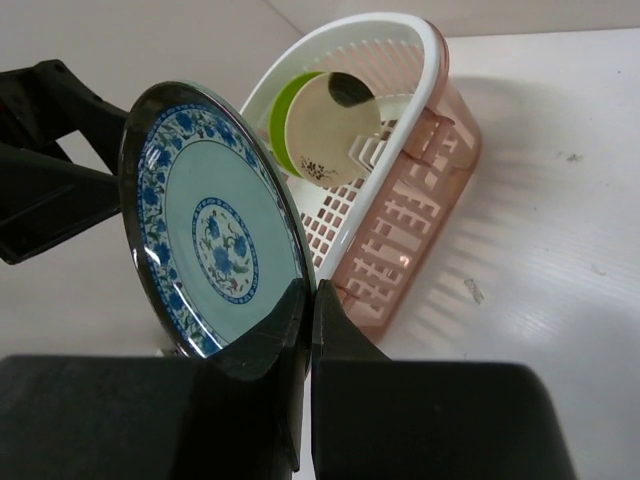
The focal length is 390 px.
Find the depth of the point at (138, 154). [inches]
Approx. 7.9 in.

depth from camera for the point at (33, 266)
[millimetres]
Approx. 665 mm.

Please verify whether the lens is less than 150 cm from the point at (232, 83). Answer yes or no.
Yes.

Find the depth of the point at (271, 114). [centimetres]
Approx. 52.1 cm.

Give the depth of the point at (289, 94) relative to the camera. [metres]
Approx. 0.523 m.

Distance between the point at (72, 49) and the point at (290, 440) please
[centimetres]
Approx. 73.7 cm.

